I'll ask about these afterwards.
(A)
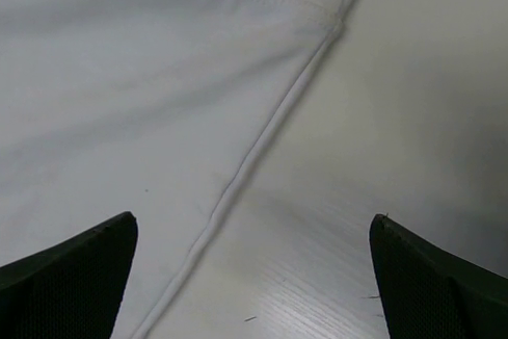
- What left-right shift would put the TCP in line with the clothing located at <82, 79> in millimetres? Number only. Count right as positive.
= -99
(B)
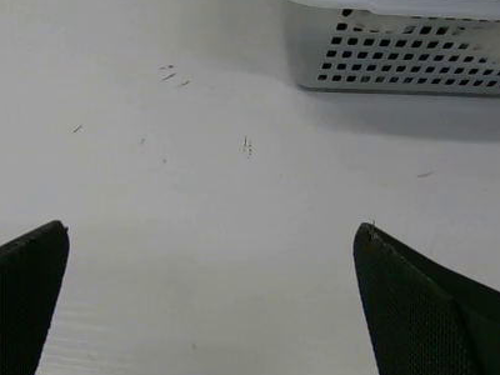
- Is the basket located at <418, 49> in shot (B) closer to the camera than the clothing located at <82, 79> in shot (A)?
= Nope
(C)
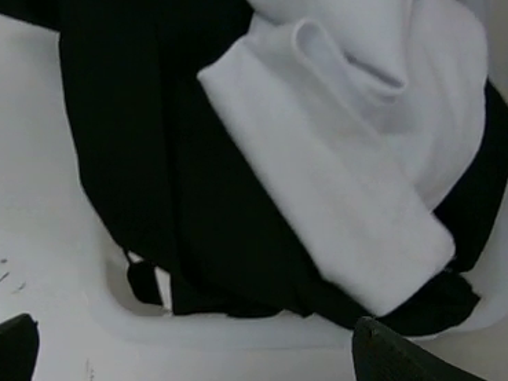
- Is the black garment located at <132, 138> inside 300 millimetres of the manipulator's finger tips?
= Yep
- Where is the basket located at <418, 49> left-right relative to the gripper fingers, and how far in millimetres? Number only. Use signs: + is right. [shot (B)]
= 130
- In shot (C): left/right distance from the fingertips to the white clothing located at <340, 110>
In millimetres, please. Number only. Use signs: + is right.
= 61
